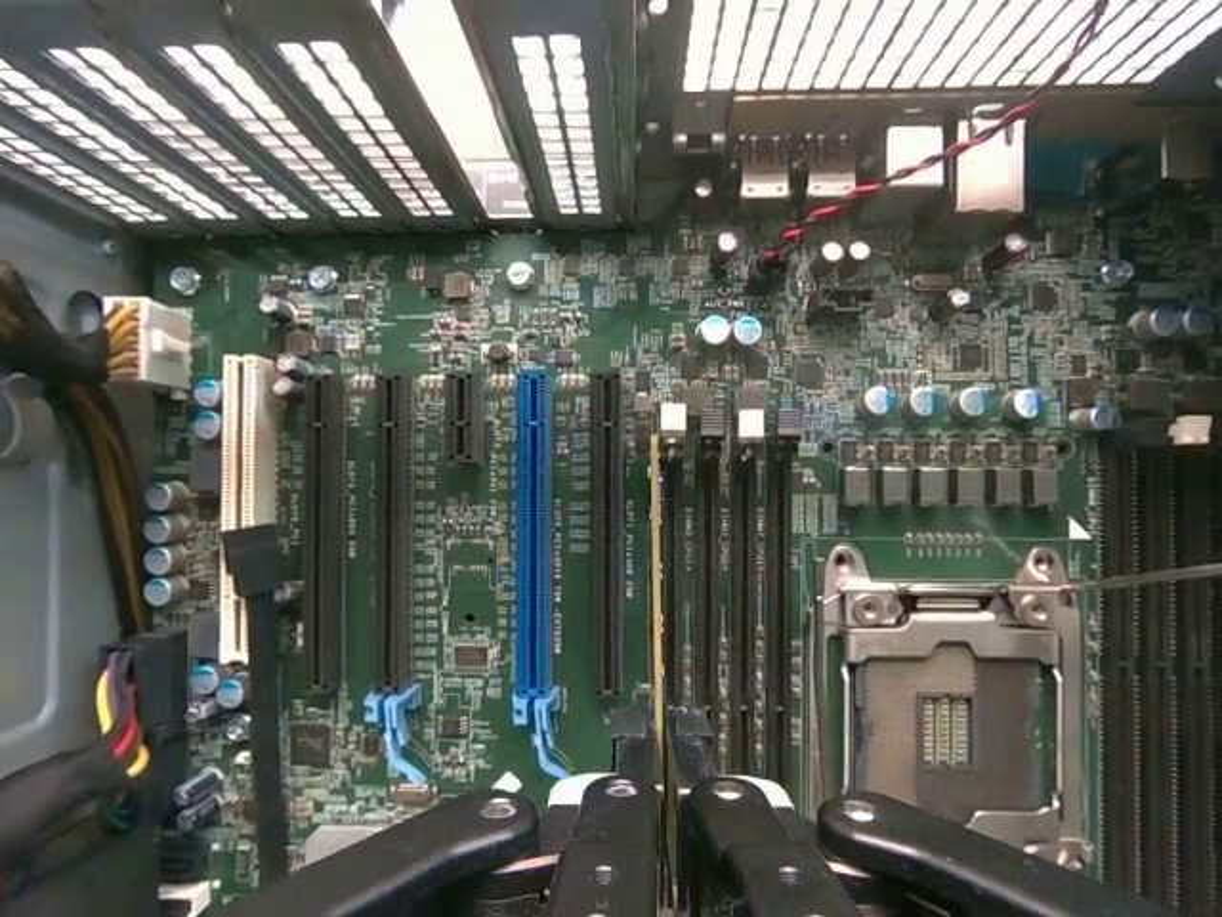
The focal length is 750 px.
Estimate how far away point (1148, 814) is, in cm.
20.7
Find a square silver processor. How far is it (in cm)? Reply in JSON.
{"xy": [961, 715], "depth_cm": 21.0}
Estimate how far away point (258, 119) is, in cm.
15.2
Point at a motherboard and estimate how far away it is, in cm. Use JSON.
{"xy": [537, 457], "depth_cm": 21.0}
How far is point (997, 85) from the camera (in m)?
0.18
